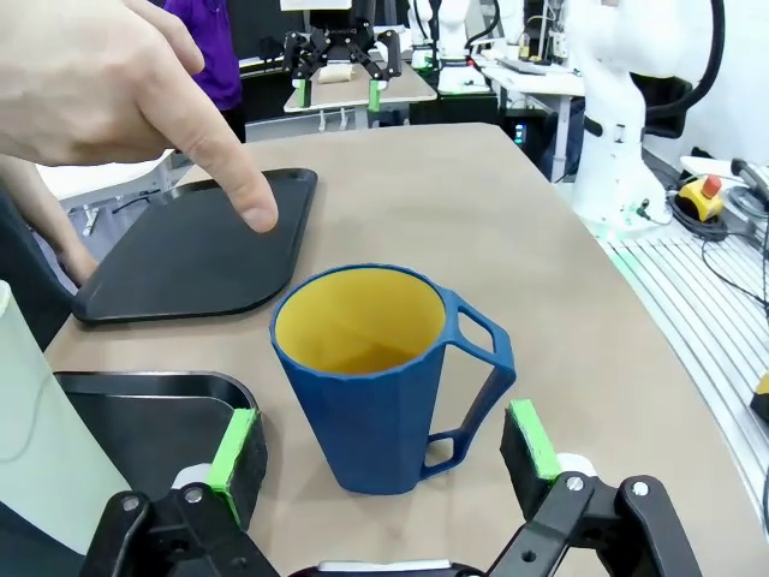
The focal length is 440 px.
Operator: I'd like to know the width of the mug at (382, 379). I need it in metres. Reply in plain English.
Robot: I'd put it at 0.094 metres.
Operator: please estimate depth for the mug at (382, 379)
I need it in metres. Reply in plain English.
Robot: Around 0.159 metres.
